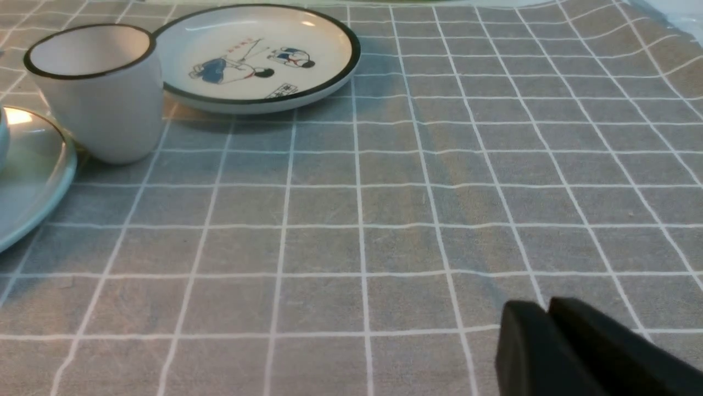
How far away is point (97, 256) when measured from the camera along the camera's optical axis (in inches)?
11.16

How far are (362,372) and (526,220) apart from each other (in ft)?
0.487

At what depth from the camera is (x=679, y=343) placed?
25.5 centimetres

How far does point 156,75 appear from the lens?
0.323 metres

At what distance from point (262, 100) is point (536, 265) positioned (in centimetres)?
22.4

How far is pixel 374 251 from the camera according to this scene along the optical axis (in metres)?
0.294

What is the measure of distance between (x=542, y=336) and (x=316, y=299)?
189mm

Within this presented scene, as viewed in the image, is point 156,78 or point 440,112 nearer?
point 156,78

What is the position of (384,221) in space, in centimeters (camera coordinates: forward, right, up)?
(31.2, 1.5, -0.9)

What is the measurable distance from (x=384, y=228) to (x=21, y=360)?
7.83 inches

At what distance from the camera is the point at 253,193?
12.86 inches

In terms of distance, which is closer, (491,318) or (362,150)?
(491,318)

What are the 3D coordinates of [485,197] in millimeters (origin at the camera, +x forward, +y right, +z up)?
(332, 83, 6)

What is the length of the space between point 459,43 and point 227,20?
23.0 centimetres

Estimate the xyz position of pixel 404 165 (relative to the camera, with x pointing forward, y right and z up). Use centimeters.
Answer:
(35.4, 3.1, 2.9)

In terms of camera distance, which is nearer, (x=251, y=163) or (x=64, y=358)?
(x=64, y=358)

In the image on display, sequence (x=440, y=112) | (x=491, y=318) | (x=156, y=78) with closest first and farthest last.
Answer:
(x=491, y=318) < (x=156, y=78) < (x=440, y=112)

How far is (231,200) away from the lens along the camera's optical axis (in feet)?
1.055

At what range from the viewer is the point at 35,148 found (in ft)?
1.090

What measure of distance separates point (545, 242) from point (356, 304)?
12.5 centimetres

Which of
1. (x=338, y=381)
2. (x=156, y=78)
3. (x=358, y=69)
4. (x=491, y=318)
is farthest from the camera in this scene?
(x=358, y=69)

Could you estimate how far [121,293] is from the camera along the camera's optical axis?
266 mm

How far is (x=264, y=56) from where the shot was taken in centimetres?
45.3
